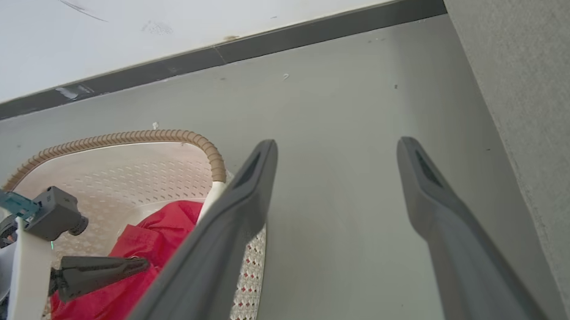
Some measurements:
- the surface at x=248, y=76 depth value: 52 cm
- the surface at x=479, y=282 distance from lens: 6 cm
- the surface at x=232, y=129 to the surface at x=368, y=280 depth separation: 16 cm
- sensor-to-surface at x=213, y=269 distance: 7 cm
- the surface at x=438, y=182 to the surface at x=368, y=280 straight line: 27 cm
